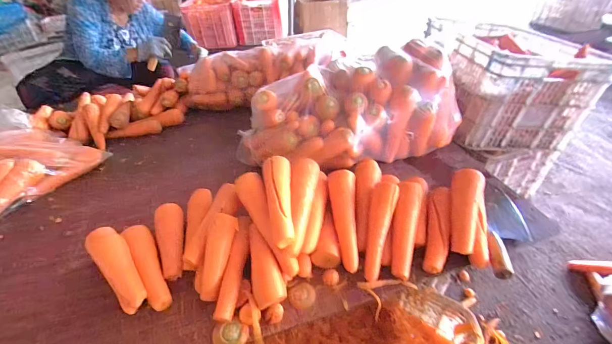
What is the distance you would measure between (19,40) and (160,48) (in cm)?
165.2

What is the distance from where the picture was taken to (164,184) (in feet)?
2.556

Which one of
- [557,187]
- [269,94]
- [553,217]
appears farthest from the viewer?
[557,187]

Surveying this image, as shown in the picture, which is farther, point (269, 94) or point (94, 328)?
point (269, 94)

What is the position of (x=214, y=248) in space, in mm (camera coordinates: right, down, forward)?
(-164, 137, 521)

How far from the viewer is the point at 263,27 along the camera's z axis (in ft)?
6.375

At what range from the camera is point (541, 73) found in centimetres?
71.3

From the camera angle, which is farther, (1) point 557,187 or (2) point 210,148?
(1) point 557,187

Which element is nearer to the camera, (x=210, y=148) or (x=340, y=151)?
(x=340, y=151)

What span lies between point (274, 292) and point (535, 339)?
2.406ft

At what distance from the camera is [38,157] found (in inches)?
29.01

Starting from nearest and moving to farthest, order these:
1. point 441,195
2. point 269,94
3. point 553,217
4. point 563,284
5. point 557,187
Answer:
point 441,195
point 269,94
point 563,284
point 553,217
point 557,187

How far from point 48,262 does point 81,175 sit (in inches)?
11.78

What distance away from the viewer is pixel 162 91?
1013 millimetres

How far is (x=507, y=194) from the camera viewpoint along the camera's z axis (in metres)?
0.677

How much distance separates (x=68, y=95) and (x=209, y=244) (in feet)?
4.290

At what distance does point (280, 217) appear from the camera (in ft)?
1.589

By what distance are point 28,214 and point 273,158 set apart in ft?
2.069

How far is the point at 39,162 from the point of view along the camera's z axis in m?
0.734

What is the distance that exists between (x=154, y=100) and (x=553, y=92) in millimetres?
1191

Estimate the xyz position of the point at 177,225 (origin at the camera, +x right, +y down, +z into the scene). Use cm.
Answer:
(-26.6, 11.1, 60.1)

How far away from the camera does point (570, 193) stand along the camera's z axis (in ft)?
3.555

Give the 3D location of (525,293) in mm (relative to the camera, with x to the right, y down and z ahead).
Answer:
(638, 354, 845)
